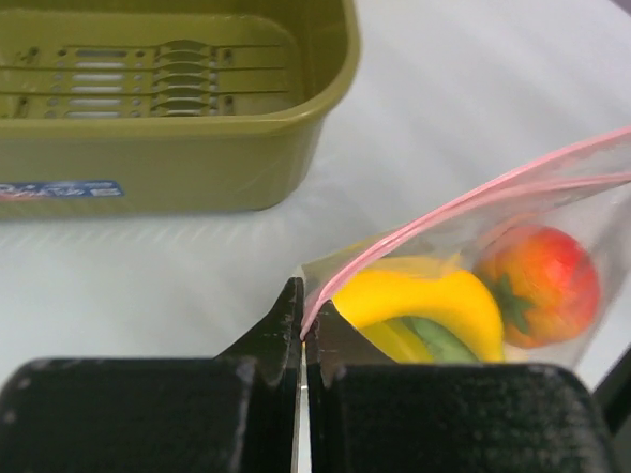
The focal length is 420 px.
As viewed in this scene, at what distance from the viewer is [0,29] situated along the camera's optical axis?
0.404 metres

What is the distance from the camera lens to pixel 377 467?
0.029 metres

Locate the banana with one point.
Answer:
(434, 300)

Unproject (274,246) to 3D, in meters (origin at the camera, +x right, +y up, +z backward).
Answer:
(-0.037, -0.008, -0.378)

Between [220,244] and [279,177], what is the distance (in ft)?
0.298

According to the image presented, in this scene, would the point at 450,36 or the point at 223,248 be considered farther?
the point at 450,36

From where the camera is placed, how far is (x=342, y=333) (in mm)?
95

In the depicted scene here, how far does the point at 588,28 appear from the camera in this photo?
1.817 feet

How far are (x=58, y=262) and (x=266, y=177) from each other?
0.194 meters

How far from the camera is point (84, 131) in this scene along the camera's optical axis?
224 millimetres

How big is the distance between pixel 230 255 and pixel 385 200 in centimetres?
15.8

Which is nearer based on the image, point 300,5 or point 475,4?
point 300,5

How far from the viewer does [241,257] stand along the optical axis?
370mm

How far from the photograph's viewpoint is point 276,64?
431 millimetres

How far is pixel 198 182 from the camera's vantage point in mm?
305

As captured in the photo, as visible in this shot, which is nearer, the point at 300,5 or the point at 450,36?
the point at 300,5

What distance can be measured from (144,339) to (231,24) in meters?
0.334

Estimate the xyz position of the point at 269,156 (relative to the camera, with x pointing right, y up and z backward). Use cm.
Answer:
(-3.2, 5.5, -28.3)
